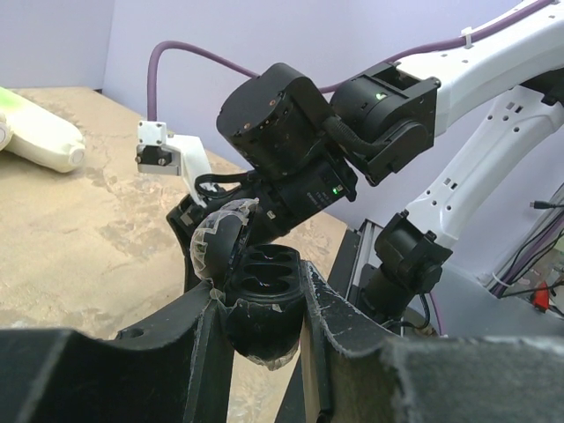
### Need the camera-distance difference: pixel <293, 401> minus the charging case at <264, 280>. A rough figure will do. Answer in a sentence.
Pixel <293, 401> is more remote from the camera than the charging case at <264, 280> by 9 inches.

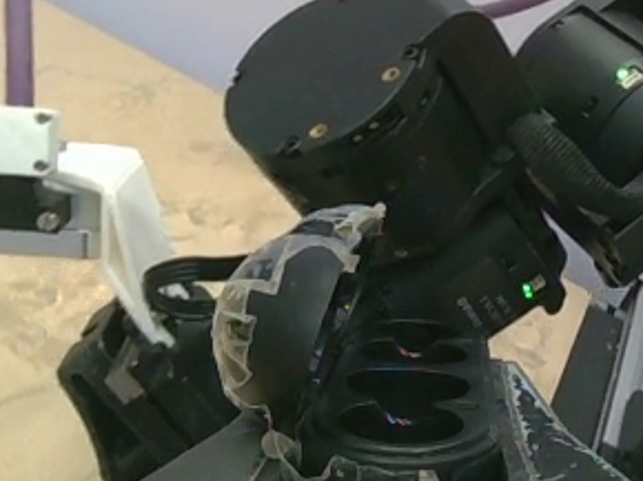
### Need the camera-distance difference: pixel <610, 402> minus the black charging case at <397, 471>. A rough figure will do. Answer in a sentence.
Pixel <610, 402> is more remote from the camera than the black charging case at <397, 471> by 19 inches.

